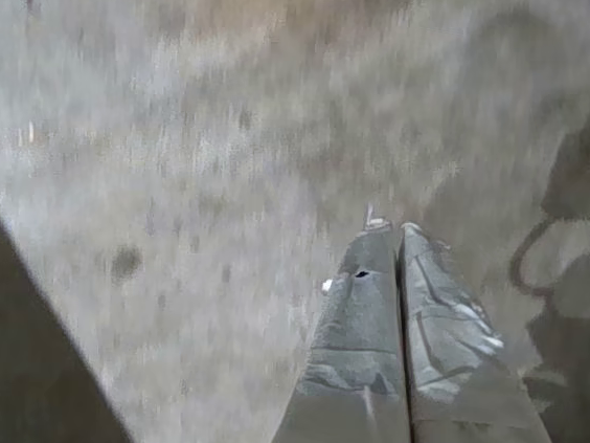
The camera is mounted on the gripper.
The surface at column 119, row 441 is at a depth of 527mm.
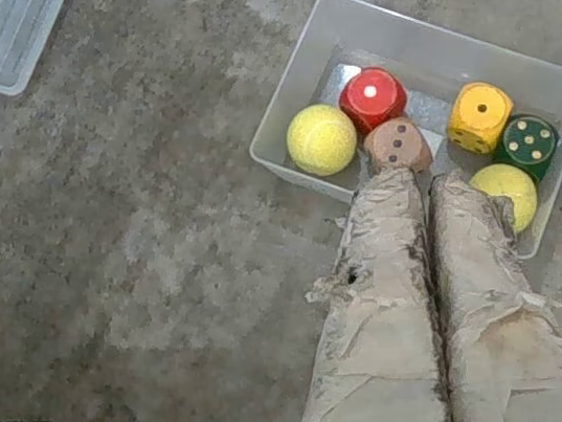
The surface at column 54, row 295 is at a depth of 680mm.
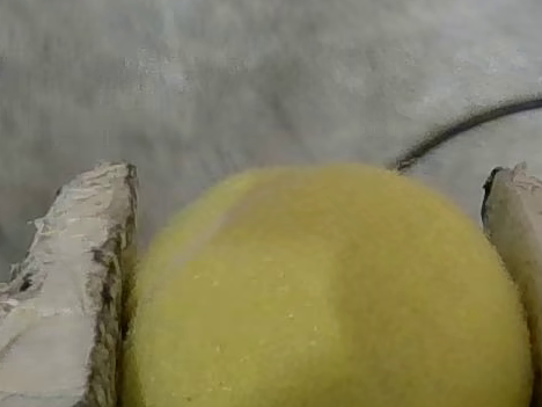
The surface at column 147, row 121 is at a depth of 471mm.
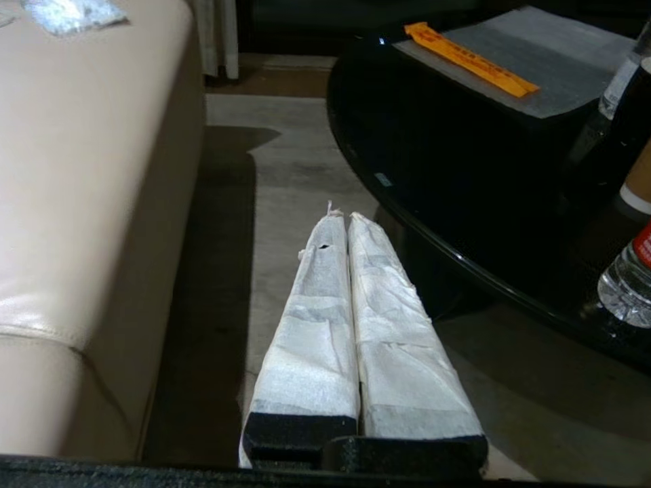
The surface at column 554, row 95 is at a depth of 710mm.
